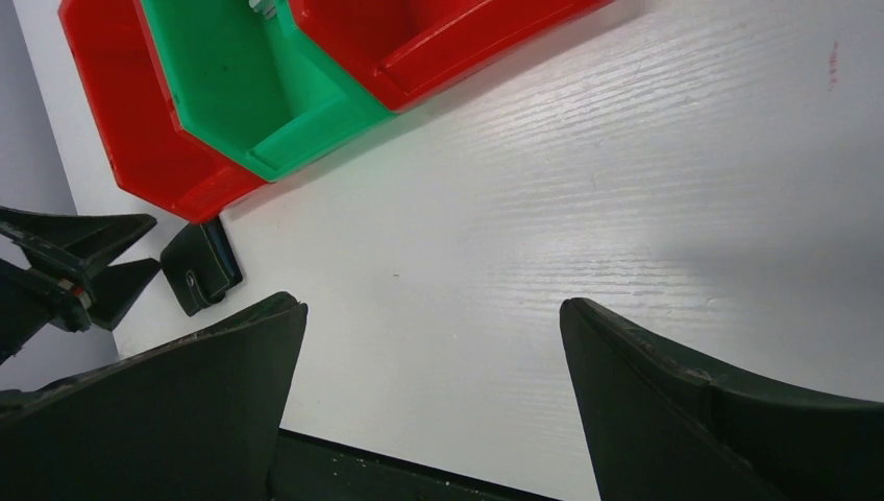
> Project the fingertip-to-green bin at (271, 103) vector onto the approach axis: how long is it?
About 19.6 cm
> How far do the fingertips need to slide left or right to match up with the green bin at (271, 103)?
11.5 cm to the left
